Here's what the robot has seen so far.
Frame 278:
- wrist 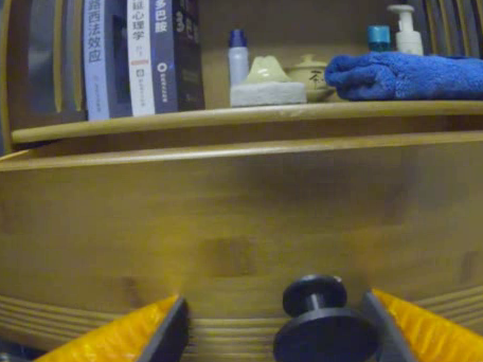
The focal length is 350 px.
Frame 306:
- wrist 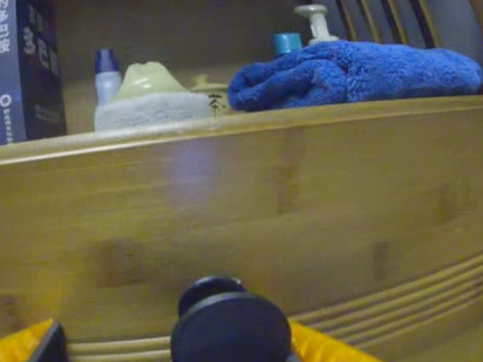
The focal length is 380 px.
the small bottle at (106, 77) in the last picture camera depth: 40.0 cm
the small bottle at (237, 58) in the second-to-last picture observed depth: 49.6 cm
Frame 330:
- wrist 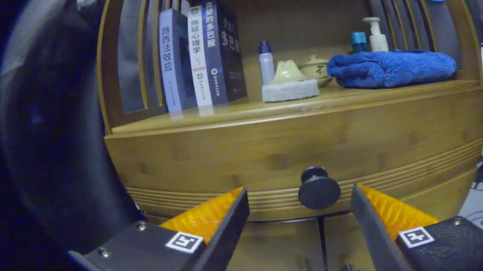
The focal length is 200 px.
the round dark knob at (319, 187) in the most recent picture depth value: 15.6 cm
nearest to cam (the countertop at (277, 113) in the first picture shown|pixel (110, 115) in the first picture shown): the countertop at (277, 113) in the first picture shown
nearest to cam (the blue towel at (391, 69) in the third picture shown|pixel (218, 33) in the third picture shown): the blue towel at (391, 69) in the third picture shown
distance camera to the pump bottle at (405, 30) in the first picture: 47.5 cm
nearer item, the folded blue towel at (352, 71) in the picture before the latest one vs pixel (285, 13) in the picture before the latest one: the folded blue towel at (352, 71) in the picture before the latest one
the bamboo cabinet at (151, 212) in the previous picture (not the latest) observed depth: 14.6 cm
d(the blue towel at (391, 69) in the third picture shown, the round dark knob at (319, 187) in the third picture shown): 17.8 cm
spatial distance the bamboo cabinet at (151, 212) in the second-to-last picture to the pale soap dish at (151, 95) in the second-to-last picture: 9.5 cm
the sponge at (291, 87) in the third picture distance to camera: 22.4 cm
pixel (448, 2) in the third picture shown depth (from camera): 10.9 cm
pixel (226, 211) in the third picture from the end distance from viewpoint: 13.5 cm
